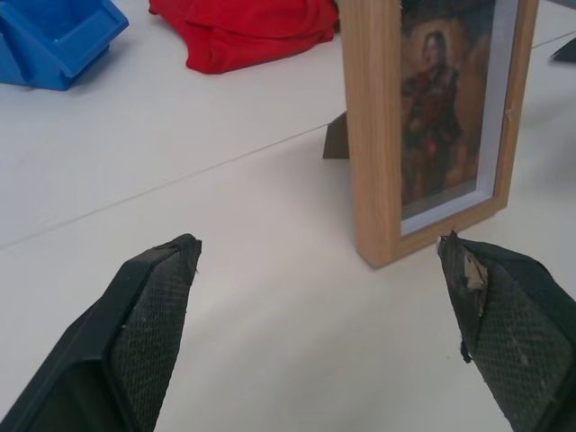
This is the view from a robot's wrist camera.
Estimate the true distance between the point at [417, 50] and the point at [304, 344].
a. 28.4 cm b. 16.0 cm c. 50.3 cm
b. 16.0 cm
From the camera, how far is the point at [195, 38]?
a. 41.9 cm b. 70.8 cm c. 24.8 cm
a. 41.9 cm
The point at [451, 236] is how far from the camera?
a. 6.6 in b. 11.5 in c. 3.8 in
c. 3.8 in
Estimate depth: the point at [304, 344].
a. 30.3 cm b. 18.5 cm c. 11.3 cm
b. 18.5 cm
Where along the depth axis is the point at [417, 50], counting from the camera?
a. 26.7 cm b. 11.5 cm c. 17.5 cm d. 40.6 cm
c. 17.5 cm
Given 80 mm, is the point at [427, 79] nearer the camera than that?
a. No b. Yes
a. No
